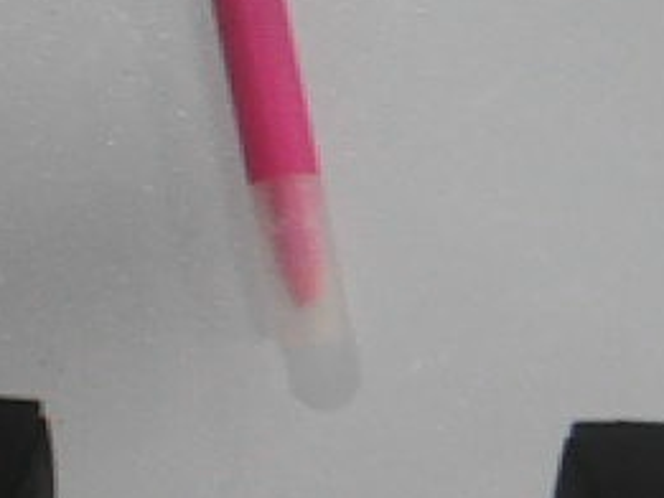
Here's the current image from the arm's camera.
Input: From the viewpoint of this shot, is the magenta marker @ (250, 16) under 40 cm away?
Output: yes
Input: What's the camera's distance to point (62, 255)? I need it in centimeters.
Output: approximately 26.5 cm
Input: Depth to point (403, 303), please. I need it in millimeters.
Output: approximately 263 mm
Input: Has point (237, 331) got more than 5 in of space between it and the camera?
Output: yes
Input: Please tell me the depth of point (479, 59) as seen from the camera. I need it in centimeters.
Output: approximately 26.7 cm
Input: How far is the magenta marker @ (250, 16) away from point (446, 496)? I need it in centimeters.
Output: approximately 10.7 cm
